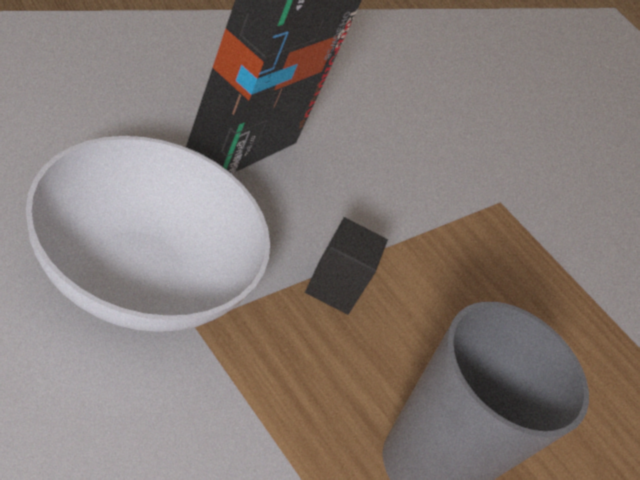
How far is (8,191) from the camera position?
0.523 m

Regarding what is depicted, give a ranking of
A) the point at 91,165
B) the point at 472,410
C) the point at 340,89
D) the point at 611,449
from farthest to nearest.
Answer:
the point at 340,89 > the point at 611,449 > the point at 91,165 > the point at 472,410

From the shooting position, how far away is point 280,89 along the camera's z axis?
569 millimetres

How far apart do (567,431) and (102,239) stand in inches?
11.64

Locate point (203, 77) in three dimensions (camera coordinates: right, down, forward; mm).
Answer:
(-94, -131, 672)

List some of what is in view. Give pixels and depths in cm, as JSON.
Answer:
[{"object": "bowl", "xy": [146, 233], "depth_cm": 53.5}]

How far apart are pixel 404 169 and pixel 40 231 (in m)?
0.316

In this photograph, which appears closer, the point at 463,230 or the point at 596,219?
the point at 463,230

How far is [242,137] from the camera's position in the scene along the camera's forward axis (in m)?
0.577

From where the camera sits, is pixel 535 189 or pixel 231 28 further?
pixel 535 189

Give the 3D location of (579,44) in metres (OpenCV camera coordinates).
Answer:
(0.303, -0.228, 0.970)

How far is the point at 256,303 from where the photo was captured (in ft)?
1.755

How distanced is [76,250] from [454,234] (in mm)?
295

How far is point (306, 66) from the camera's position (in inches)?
22.60

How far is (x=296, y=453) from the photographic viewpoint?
1.551ft

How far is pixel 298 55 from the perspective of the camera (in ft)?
1.815

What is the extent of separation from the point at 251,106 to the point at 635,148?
1.559 feet

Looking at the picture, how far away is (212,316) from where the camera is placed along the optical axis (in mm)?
461
